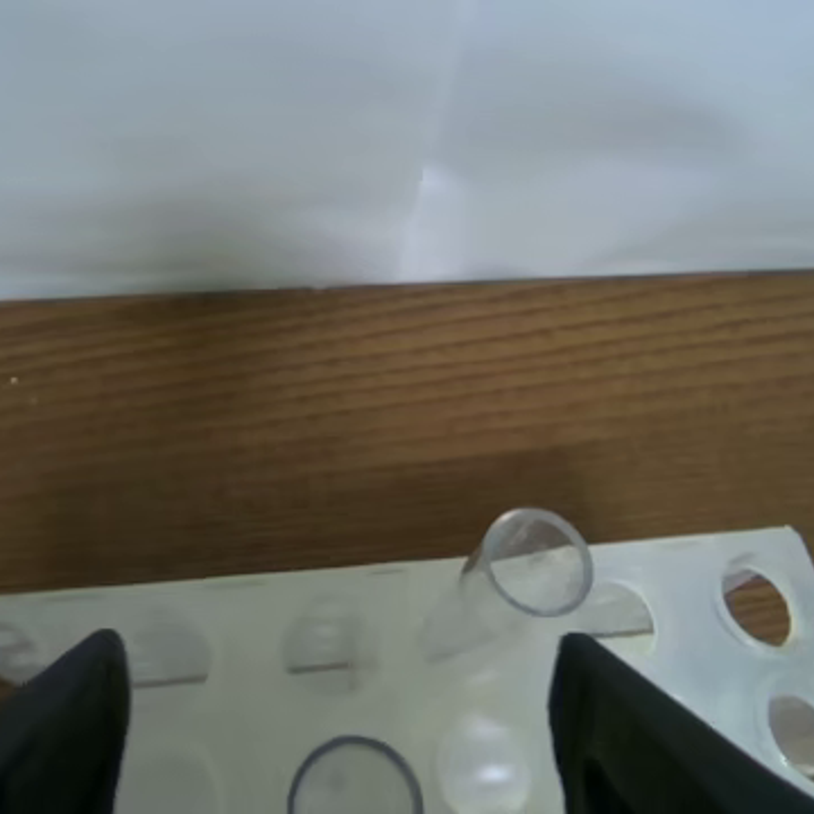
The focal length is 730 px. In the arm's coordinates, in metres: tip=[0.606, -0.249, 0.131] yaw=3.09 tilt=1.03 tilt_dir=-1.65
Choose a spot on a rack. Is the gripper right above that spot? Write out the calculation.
Rack: at (238, 652)
Going straight down, the gripper lands at: (322, 734)
Error right in the image: about -0.017 m
Error up in the image: about 0.013 m
Image right, in the arm's axes = (cos(yaw), sin(yaw)) = (cos(3.09), sin(3.09)) = (-0.999, 0.052)
Image up, in the arm's axes = (-sin(yaw), cos(yaw)) = (-0.052, -0.999)
Move = error right * image right + error up * image up = -0.017 * (-0.999, 0.052) + 0.013 * (-0.052, -0.999) = (0.016, -0.014) m
New position = tip + move = (0.606, -0.249) + (0.016, -0.014) = (0.622, -0.263) m
Distance to move = sqrt(0.016^2 + (-0.014)^2) = 0.021 m
Lined up (within 0.02 m)? 0.021 >= 0.02, so no
